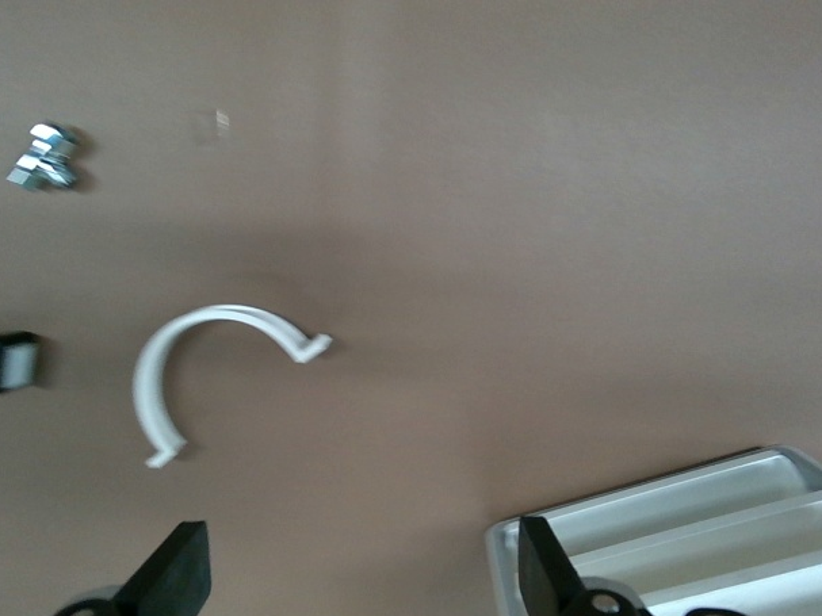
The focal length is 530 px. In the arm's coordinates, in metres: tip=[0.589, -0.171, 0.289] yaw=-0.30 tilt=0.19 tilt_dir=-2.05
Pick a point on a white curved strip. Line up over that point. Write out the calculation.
White curved strip: pixel (301, 348)
Spot straight below the gripper: (399, 307)
Error right in the image: about -0.083 m
Error up in the image: about -0.031 m
Image right, in the arm's axes = (cos(yaw), sin(yaw)) = (cos(-0.30), sin(-0.30)) = (0.955, -0.296)
Image up, in the arm's axes = (-sin(yaw), cos(yaw)) = (0.296, 0.955)
Move = error right * image right + error up * image up = -0.083 * (0.955, -0.296) + (-0.031) * (0.296, 0.955) = (-0.088, -0.005) m
Target = tip + move = (0.589, -0.171) + (-0.088, -0.005) = (0.501, -0.176) m
Distance to move = sqrt((-0.088)^2 + (-0.005)^2) = 0.088 m
Lined up to begin with (within 0.02 m)? 0.088 >= 0.02, so no
